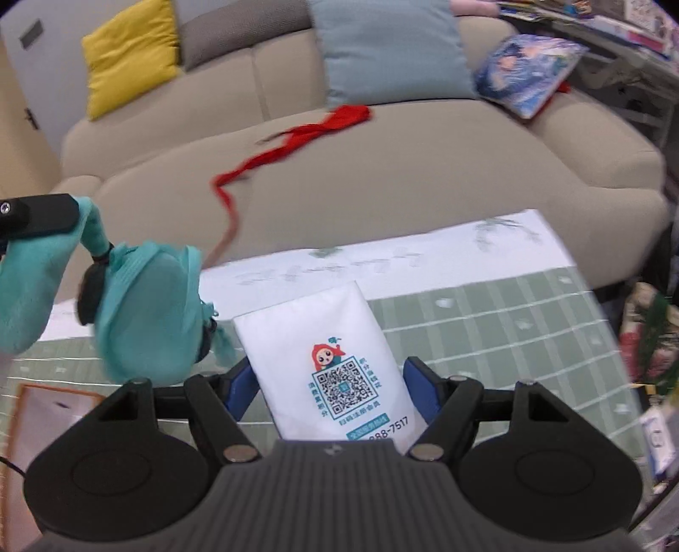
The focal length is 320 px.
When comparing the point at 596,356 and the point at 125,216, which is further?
the point at 125,216

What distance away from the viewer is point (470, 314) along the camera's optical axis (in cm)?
35.6

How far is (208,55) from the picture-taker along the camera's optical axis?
30.43 inches

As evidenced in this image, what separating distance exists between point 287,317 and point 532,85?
850mm

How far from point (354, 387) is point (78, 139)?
4.636 ft

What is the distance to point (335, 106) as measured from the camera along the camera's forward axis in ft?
2.49

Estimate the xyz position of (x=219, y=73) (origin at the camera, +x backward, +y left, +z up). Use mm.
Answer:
(-807, 368, 685)

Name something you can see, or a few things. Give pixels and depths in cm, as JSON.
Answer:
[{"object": "white packet", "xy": [327, 352], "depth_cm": 13.5}]

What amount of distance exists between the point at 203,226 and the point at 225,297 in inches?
8.15

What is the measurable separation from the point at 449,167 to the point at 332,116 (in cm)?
31.0

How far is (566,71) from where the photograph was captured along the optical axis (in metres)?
0.51

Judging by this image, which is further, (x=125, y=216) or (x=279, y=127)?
(x=279, y=127)

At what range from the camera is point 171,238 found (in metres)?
0.57

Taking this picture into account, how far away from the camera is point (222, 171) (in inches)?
27.05

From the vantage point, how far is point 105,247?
0.432 ft

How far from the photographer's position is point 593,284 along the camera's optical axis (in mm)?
546

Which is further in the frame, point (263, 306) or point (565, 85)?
point (565, 85)

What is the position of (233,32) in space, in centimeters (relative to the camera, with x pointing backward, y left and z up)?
(-73.4, 31.9, 80.5)
